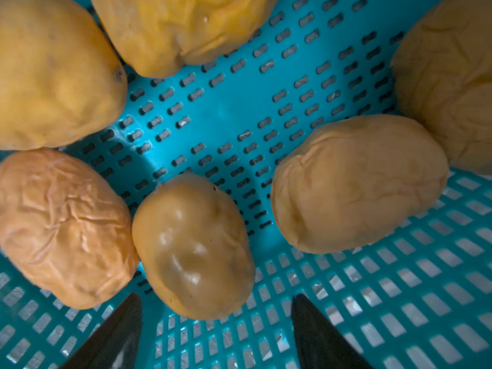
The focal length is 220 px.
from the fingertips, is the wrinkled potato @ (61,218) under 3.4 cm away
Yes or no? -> no
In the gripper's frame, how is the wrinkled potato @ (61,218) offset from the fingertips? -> left 7.5 cm, up 2.8 cm, forward 1.9 cm
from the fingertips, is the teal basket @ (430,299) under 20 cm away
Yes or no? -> yes
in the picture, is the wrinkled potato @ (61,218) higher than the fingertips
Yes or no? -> yes
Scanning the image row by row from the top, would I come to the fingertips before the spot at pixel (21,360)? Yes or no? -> yes
